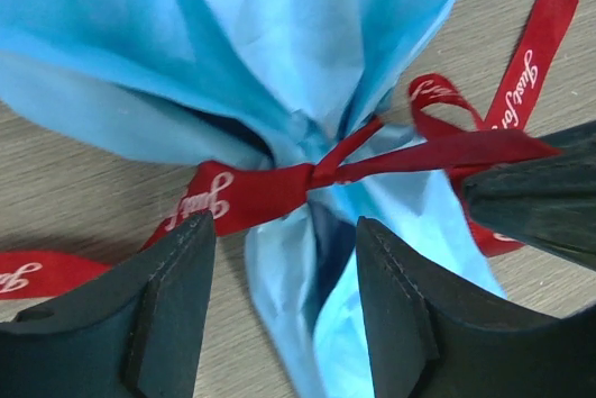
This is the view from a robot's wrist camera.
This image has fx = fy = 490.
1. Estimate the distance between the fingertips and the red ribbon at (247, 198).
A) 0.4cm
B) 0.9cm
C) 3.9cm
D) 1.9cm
D)
